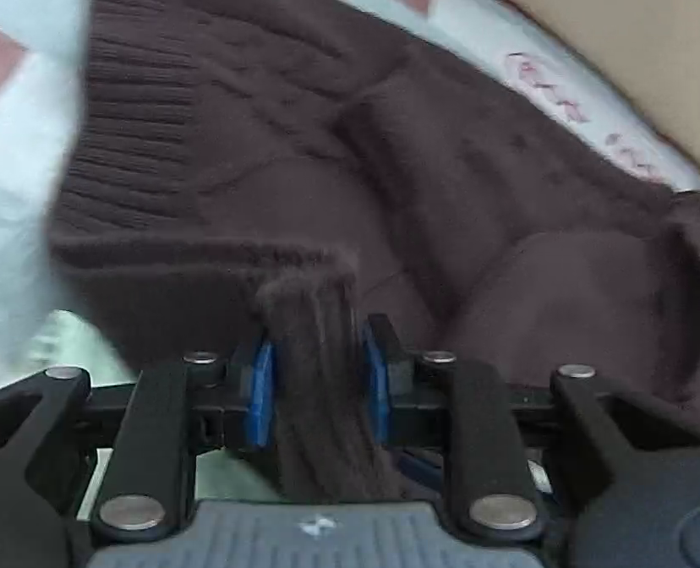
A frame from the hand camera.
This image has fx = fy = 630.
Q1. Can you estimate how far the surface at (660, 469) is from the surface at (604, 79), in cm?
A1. ~55.0 cm

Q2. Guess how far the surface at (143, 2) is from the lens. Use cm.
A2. ~27.5 cm

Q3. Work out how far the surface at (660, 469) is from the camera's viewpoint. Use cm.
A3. ~7.2 cm

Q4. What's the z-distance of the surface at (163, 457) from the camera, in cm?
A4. ~7.8 cm

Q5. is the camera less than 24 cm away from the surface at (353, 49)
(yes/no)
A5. No

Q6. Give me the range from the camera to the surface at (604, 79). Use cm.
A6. ~53.8 cm

